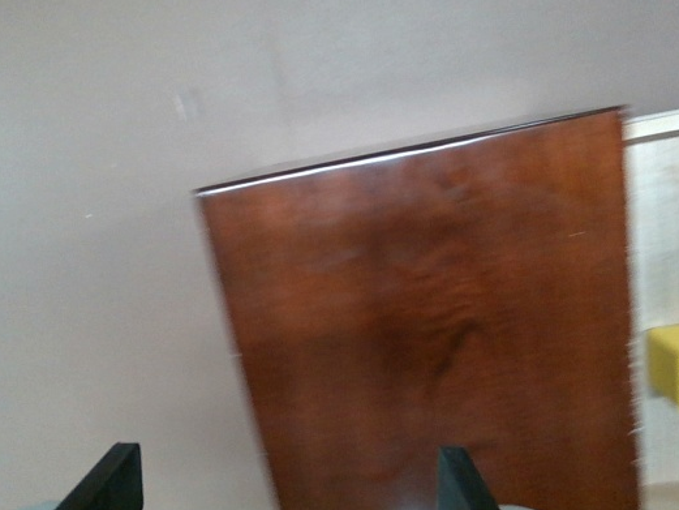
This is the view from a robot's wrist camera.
Query: I'm checking: the spot at (98, 270) further than 100 cm from the camera? Write 1 for yes and 0 for no.
Result: 0
Query: Say the depth of the spot at (216, 221). Reply in plain English.
Result: The spot at (216, 221) sits about 32.0 cm away.
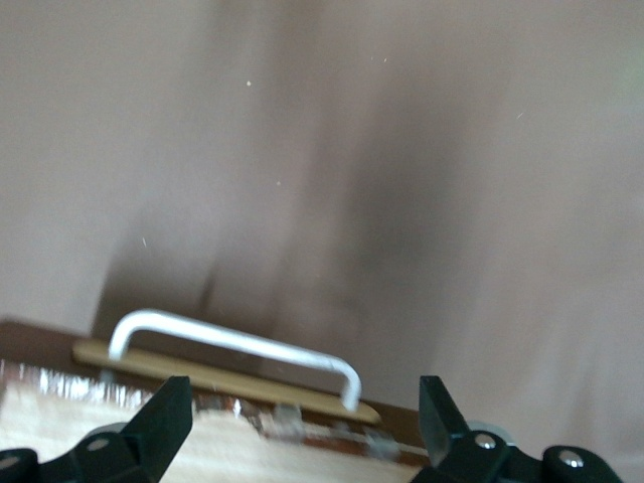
Query: I'm checking: the spot at (107, 270) further than 60 cm from the camera? Write 1 for yes and 0 for no.
Result: 0
Query: Say the depth of the spot at (72, 101). Reply in plain English.
Result: The spot at (72, 101) sits about 36.4 cm away.
